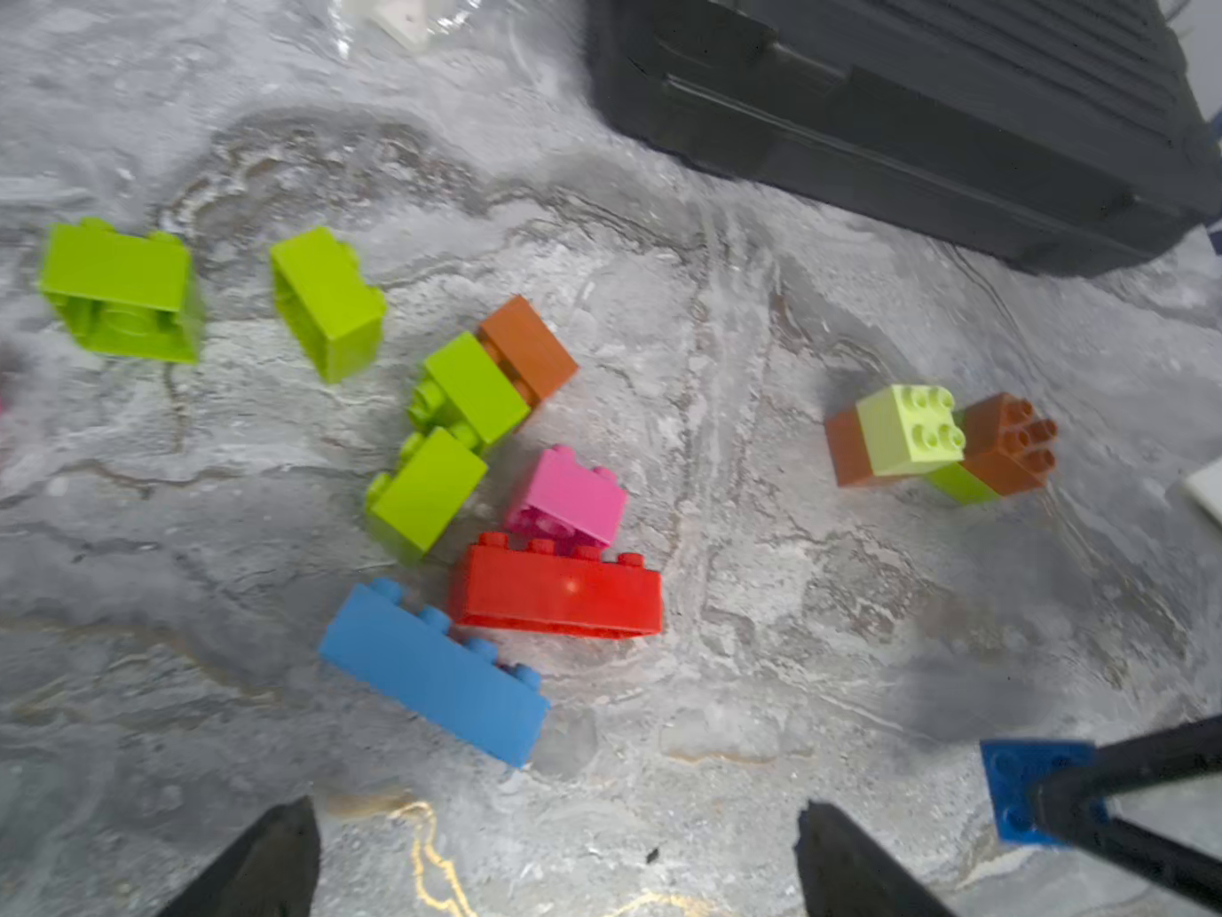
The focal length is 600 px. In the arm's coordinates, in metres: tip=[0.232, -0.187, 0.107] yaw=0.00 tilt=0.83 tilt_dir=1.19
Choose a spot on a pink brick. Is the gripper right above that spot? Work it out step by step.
Pink brick: at (571, 504)
Where the gripper would land: (432, 769)
Gap right in the image ≈ 0.033 m
Gap up in the image ≈ 0.074 m
Image right, in the arm's axes = (cos(yaw), sin(yaw)) = (cos(0.00), sin(0.00)) = (1.000, 0.000)
Image up, in the arm's axes = (-sin(yaw), cos(yaw)) = (0.000, 1.000)
Move = gap right × image right + gap up × image up = 0.033 × (1.000, 0.000) + 0.074 × (0.000, 1.000) = (0.033, 0.074) m
New position = tip + move = (0.232, -0.187) + (0.033, 0.074) = (0.265, -0.113) m
Length of the move = √(0.033² + 0.074²) = 0.081 m
Lined up (within 0.02 m)? 0.081 ≥ 0.02, so no
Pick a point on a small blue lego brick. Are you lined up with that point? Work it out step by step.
Small blue lego brick: at (1015, 760)
Where the gripper would land: (432, 769)
Gap right in the image ≈ 0.204 m
Gap up in the image ≈ -0.002 m
Image right, in the arm's axes = (cos(yaw), sin(yaw)) = (cos(0.00), sin(0.00)) = (1.000, 0.000)
Image up, in the arm's axes = (-sin(yaw), cos(yaw)) = (0.000, 1.000)
Move = gap right × image right + gap up × image up = 0.204 × (1.000, 0.000) + (-0.002) × (0.000, 1.000) = (0.204, -0.002) m
New position = tip + move = (0.232, -0.187) + (0.204, -0.002) = (0.436, -0.189) m
Length of the move = √(0.204² + (-0.002)²) = 0.204 m
Lined up (within 0.02 m)? 0.204 ≥ 0.02, so no
